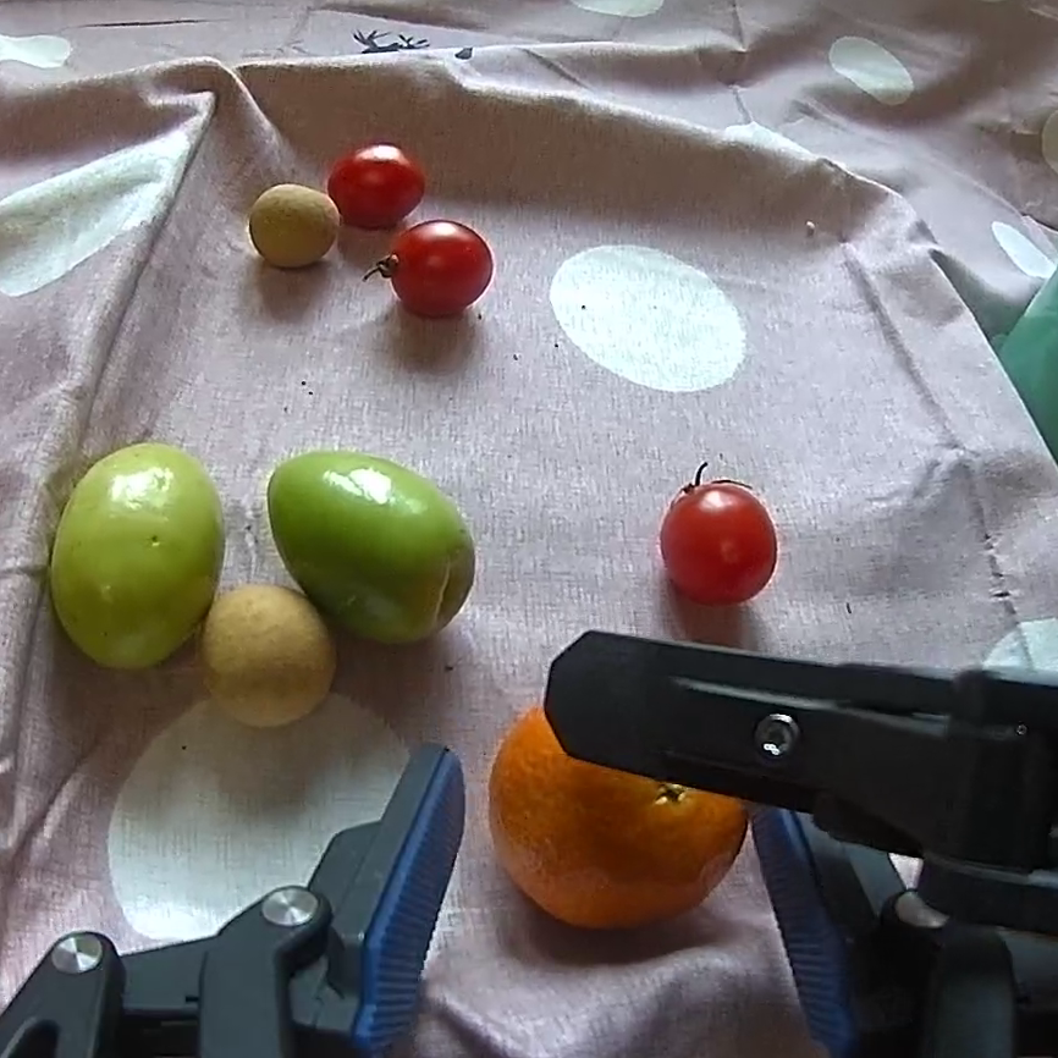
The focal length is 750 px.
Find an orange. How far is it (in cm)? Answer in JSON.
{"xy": [615, 830], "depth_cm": 10.8}
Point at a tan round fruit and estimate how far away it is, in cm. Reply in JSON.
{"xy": [269, 655], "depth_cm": 12.0}
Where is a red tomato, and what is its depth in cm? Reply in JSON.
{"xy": [718, 543], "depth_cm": 16.8}
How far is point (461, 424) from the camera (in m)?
0.187
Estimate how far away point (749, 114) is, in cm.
35.2
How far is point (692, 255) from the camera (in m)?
0.257
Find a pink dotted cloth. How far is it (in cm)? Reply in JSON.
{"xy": [615, 84], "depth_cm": 30.2}
